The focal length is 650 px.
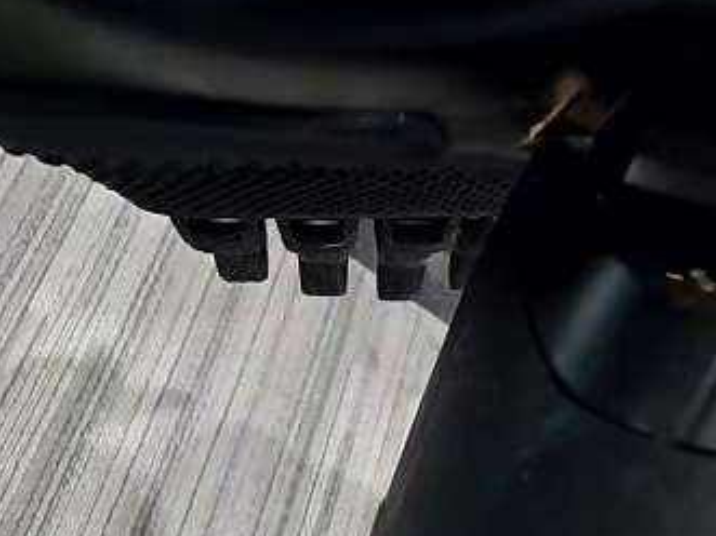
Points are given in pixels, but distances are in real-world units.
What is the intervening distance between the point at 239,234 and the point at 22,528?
0.49 m

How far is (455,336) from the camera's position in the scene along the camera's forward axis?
0.07 meters

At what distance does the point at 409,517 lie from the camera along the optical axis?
2.59 inches

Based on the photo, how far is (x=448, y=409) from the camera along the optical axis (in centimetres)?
6.3

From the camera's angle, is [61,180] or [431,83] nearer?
[431,83]

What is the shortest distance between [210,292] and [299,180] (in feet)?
1.89

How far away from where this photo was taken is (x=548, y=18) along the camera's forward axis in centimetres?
5.2

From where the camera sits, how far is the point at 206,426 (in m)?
0.60

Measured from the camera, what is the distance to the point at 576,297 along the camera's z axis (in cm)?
5.5

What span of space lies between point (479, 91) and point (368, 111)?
0.01 meters

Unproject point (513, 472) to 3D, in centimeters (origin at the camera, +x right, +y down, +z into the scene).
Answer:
(1.4, 1.9, 5.7)

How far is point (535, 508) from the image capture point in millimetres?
57

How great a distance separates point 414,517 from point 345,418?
2.116 ft

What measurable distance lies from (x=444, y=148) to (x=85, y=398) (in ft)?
1.84

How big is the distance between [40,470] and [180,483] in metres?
0.12

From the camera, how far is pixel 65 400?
21.53 inches

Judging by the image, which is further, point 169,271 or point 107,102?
point 169,271

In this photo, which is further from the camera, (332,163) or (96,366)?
(96,366)

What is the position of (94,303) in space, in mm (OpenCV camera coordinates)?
(-238, 34, 584)

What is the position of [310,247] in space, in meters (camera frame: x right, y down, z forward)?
(-0.011, -0.004, 0.139)

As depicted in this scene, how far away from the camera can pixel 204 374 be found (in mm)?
616
